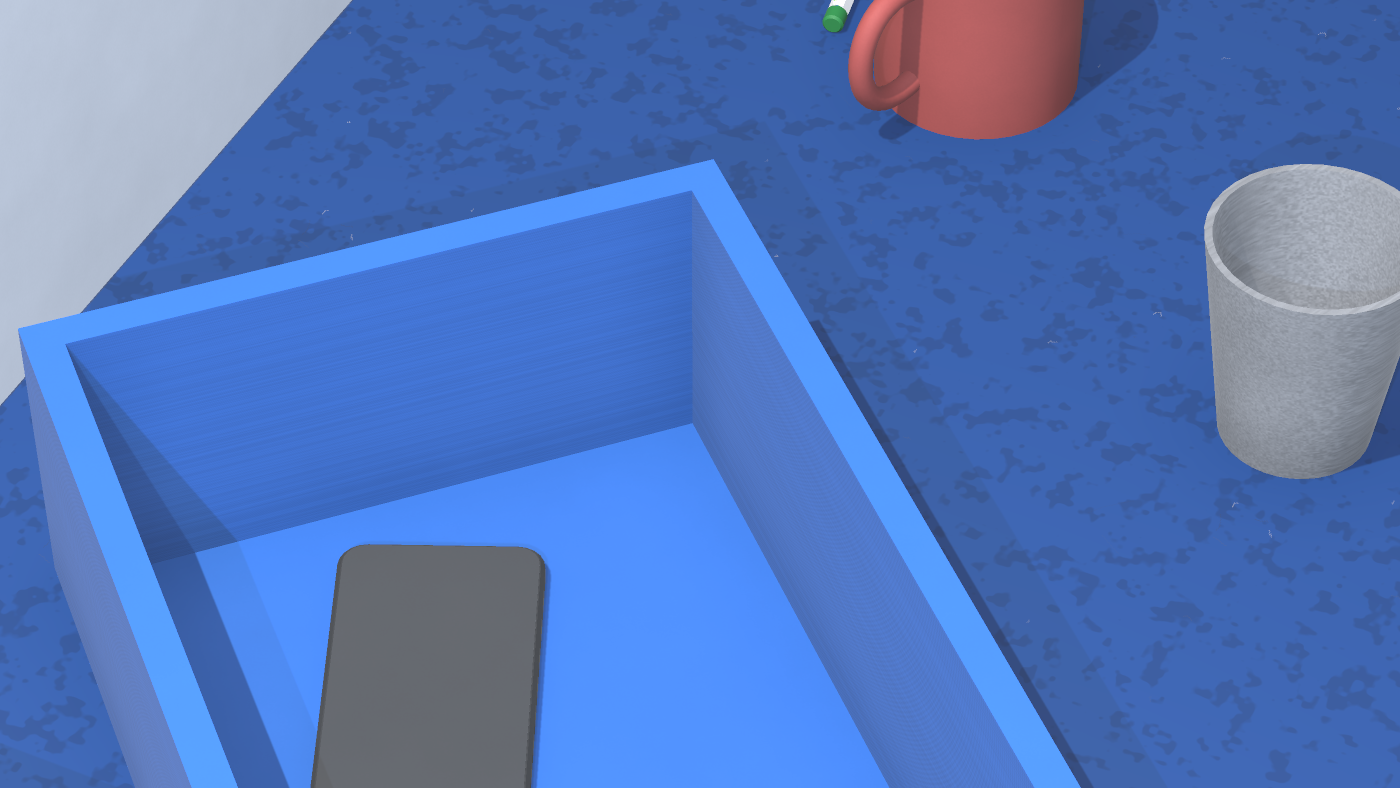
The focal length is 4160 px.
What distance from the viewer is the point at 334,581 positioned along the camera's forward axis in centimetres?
152.7

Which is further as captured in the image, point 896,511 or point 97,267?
point 97,267

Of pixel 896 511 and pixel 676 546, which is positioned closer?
pixel 896 511

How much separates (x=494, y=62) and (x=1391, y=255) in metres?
0.41

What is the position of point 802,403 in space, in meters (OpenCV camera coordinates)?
(0.035, 0.003, 1.440)

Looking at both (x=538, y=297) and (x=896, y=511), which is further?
(x=538, y=297)

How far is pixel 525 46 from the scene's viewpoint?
1760 mm

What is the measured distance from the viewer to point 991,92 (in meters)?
1.70

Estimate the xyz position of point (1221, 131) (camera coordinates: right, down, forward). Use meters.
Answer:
(0.215, -0.108, 1.719)

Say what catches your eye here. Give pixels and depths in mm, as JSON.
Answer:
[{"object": "mug", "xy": [968, 63], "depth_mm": 1688}]

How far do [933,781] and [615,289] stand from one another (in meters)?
0.24

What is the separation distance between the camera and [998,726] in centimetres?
131.9

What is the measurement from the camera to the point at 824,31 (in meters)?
1.77

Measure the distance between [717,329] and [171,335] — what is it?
0.20m

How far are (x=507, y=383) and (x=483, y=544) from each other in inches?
2.38

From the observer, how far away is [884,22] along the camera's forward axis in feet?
5.45

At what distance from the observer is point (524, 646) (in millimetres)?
1492

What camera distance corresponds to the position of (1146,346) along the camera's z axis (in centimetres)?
162.4
